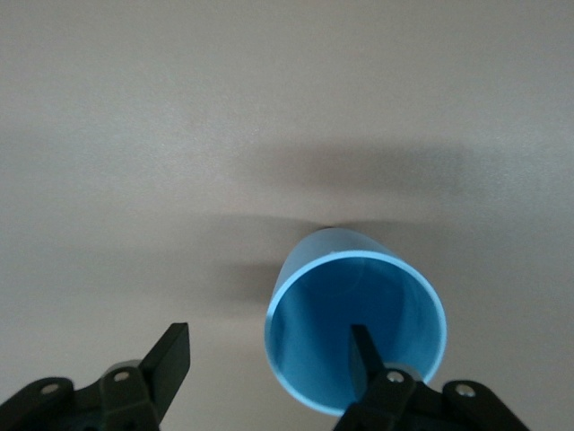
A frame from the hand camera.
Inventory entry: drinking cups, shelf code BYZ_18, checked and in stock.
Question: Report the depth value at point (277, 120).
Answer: 22.1 cm.

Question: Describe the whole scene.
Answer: A blue cup sits on a plain, pale grey surface with its open end facing the camera. Two black gripper fingers reach in from the bottom of the view, and the right one overlaps the cup's opening. Soft shadows fall on the surface around the cup.

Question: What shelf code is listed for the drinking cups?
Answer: BYZ_18

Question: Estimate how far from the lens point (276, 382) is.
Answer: 25.3 cm.

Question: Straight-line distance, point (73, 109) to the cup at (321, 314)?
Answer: 20.6 cm.

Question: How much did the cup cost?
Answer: The photo doesn't show what the cup cost, so I can't tell.

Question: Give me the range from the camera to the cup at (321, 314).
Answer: 22.2 cm.

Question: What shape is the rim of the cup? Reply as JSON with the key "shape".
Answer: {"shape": "round"}

